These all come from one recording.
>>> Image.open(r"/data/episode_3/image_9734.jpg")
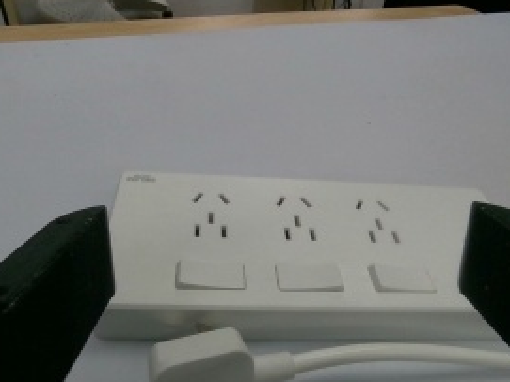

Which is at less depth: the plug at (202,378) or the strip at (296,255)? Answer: plug
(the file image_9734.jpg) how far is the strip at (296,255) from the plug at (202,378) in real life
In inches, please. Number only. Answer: 2.9
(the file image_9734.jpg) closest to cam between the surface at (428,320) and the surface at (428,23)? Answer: surface at (428,320)
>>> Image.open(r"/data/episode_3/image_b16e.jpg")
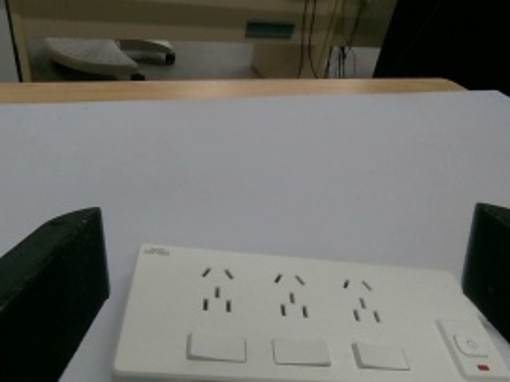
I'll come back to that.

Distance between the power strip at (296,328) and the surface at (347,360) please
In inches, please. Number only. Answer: 1.2
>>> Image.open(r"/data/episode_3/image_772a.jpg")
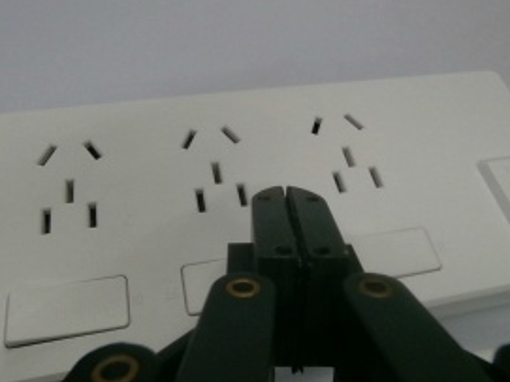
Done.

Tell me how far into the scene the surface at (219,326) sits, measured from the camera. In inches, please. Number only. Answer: 2.5
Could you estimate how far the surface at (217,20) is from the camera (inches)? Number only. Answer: 8.1
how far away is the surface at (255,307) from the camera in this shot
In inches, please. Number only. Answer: 2.6
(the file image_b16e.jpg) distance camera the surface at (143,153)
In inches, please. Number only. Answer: 14.7
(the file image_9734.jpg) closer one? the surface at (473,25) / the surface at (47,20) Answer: surface at (473,25)
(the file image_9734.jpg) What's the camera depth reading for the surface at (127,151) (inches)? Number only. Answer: 10.8
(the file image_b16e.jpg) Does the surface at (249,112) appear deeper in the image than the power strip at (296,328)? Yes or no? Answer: yes
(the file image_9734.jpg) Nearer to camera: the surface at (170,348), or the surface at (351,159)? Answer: surface at (170,348)
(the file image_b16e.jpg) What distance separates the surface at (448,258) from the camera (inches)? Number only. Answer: 13.2
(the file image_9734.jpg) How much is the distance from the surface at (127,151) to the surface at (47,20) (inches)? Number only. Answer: 69.9
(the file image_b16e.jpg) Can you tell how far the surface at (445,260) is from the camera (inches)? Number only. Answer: 13.1
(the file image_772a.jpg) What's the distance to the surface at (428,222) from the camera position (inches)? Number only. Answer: 5.0
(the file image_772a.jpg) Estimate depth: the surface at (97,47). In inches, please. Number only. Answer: 7.4
